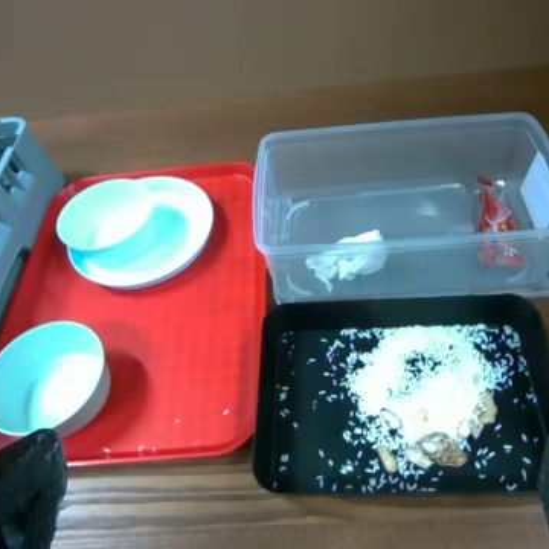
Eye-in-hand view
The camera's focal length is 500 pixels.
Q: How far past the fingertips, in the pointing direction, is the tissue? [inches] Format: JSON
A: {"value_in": 15.1}
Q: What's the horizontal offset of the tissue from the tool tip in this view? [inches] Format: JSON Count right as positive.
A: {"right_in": 1.2}
